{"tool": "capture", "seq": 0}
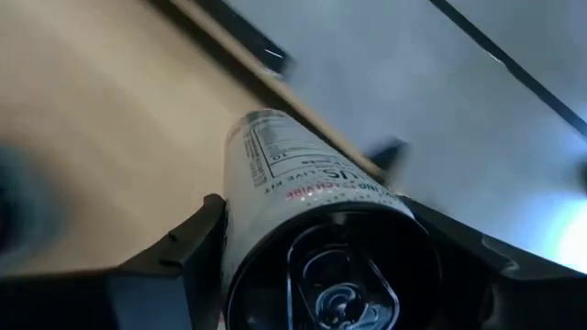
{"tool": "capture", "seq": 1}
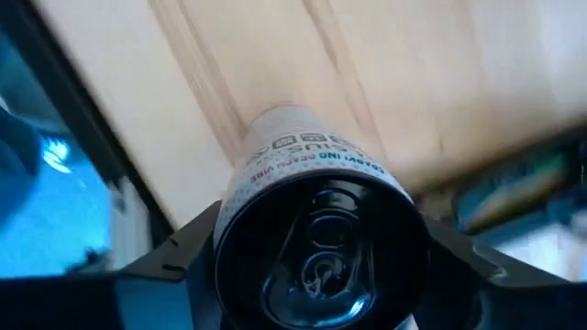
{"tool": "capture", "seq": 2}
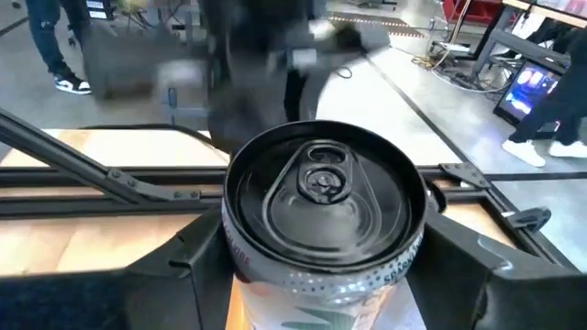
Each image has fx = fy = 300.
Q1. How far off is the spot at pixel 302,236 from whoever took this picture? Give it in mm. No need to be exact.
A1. The spot at pixel 302,236 appears at a camera distance of 75 mm.

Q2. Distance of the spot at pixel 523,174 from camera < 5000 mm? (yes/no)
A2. yes

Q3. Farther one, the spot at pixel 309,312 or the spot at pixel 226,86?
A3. Out of the spot at pixel 309,312 and the spot at pixel 226,86, the one further from the camera is the spot at pixel 226,86.

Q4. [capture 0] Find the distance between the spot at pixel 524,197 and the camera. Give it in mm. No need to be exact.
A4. From the lens, the spot at pixel 524,197 is about 1424 mm away.

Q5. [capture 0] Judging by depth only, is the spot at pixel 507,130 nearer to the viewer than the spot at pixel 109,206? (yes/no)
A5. no

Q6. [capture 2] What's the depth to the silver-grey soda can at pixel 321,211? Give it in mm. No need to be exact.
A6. The silver-grey soda can at pixel 321,211 sits 80 mm from the camera.

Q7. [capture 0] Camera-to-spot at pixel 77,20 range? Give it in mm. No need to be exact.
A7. The camera is separated from the spot at pixel 77,20 by 345 mm.

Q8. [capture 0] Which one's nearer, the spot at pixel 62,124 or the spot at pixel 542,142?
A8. Checking the spot at pixel 62,124 against the spot at pixel 542,142, the one with less depth is the spot at pixel 62,124.

